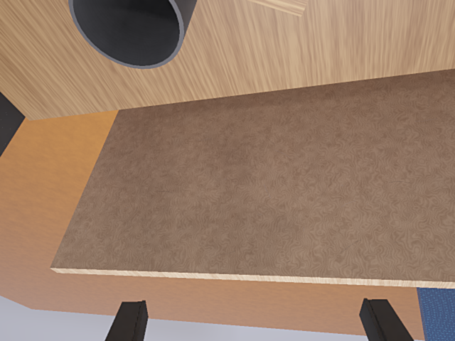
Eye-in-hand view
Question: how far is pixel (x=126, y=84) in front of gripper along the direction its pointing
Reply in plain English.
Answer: 360 mm ahead.

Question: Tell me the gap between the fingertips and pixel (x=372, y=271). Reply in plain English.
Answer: I estimate 358 mm.

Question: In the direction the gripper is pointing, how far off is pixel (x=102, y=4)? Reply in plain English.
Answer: Roughly 235 mm ahead of the tips.

